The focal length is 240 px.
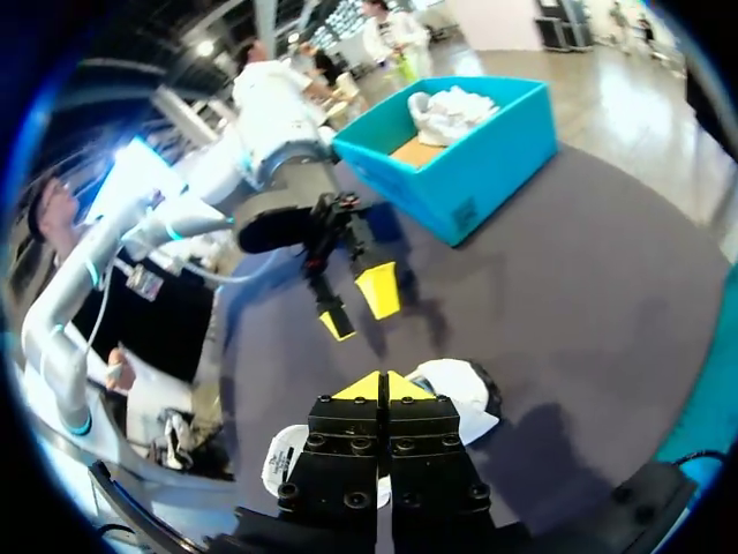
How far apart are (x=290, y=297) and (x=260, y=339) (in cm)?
12.5

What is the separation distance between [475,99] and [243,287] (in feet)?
2.56

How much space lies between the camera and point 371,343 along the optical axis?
0.34 metres

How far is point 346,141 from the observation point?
1.636ft

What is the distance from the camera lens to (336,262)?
0.47 m

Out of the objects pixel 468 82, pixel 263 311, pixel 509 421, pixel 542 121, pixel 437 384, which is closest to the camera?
pixel 437 384

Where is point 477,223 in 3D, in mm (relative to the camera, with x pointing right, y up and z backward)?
(136, 89, -332)

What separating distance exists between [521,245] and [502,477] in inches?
11.33

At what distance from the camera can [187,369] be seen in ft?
1.90

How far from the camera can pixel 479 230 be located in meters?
0.34

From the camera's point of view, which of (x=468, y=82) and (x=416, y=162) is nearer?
(x=468, y=82)

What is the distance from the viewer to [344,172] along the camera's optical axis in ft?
2.19

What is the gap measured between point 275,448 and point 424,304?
0.25 metres

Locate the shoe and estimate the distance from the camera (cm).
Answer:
[461, 398], 16.0 cm

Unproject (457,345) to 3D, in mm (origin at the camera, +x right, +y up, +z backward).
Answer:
(86, -74, -275)

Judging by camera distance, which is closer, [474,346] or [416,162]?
[474,346]

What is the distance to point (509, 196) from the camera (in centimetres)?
32.9

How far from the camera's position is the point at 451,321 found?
0.966 feet
